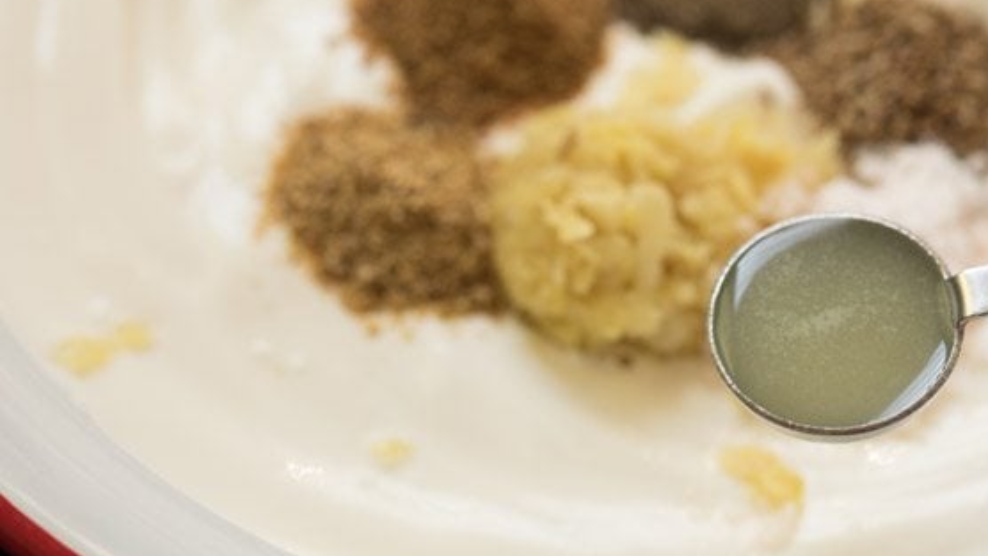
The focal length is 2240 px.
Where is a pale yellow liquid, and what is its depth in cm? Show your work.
Location: (836, 322)
Endpoints: (715, 327), (956, 317)
Size in the image = sqrt((956 - 715)^2 + (327 - 317)^2) = 241 px
Physical size ≈ 2.8 cm
Distance from the camera = focal length * physical size / size in the image = 2240 * 2.8 / 241 = 26.0 cm
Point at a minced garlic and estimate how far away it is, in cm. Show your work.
Location: (640, 210)
Endpoints: (501, 281), (807, 125)
Size in the image = sqrt((807 - 501)^2 + (281 - 125)^2) = 343 px
Physical size ≈ 4.3 cm
Distance from the camera = focal length * physical size / size in the image = 2240 * 4.3 / 343 = 28.1 cm
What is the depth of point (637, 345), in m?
0.282
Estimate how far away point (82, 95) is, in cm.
29.1
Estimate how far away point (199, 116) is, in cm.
29.6
